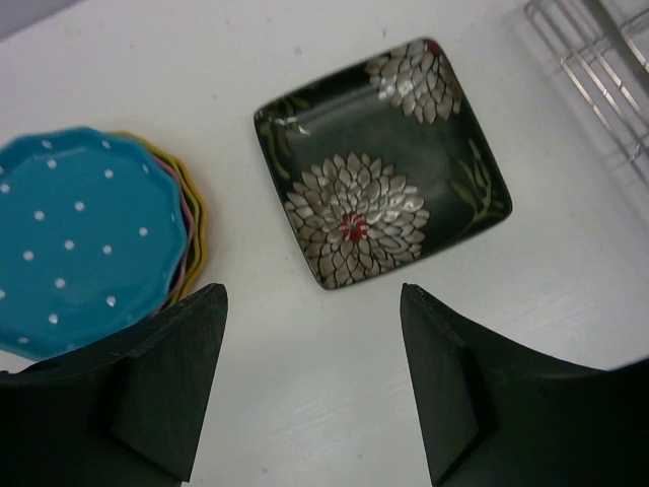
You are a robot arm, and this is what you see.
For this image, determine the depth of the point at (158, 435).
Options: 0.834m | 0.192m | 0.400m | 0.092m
0.092m
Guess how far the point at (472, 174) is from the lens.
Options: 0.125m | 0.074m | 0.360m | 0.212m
0.360m
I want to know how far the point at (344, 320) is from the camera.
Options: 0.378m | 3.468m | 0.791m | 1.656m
0.378m
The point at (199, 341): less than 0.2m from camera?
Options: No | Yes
Yes
